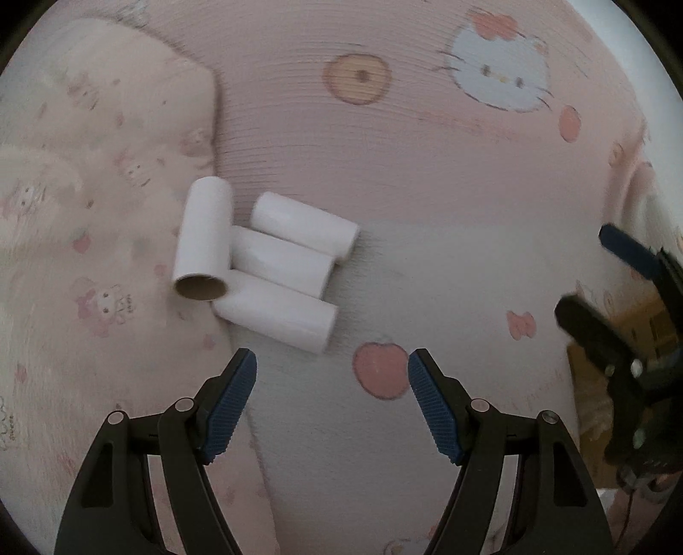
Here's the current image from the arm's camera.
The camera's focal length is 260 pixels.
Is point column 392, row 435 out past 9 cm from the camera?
yes
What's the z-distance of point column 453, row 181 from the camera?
26.5 cm
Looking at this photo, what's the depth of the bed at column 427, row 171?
25.8 cm
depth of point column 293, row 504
15.5 cm
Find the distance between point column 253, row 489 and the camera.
14.4 cm
